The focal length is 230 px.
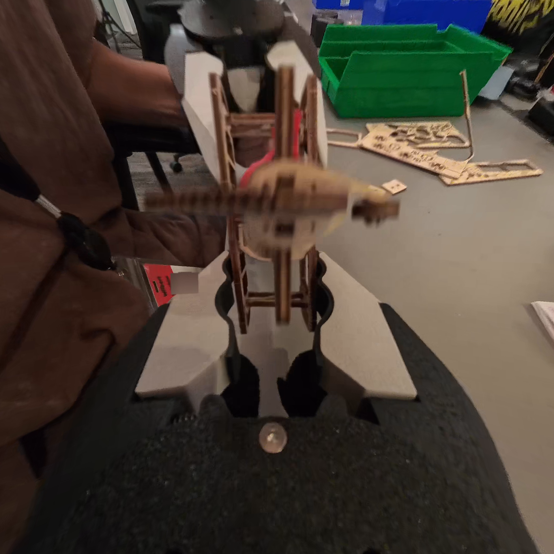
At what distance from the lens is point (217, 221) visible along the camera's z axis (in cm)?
32.2

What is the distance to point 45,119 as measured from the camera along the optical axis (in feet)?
0.581

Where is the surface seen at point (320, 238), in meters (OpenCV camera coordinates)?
(0.053, -0.047, 0.285)

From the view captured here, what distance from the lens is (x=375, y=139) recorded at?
413 millimetres

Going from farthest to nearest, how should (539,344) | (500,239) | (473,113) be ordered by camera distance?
1. (473,113)
2. (500,239)
3. (539,344)

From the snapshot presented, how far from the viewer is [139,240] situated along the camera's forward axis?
28.1cm

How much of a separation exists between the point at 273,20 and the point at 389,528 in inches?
10.03

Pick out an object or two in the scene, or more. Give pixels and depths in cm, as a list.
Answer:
- green bin (404, 71): 41.1 cm

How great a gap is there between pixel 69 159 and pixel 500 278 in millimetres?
435

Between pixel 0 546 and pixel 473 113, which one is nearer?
pixel 0 546

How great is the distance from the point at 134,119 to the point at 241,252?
0.971 ft

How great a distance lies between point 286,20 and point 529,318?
1.098 ft

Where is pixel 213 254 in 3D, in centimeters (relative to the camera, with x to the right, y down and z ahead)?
(-7.8, -2.8, 28.8)

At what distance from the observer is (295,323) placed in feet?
0.729

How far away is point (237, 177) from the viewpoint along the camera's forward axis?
126 mm

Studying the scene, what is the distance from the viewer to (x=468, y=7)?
1.973 feet

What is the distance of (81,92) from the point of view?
0.660ft
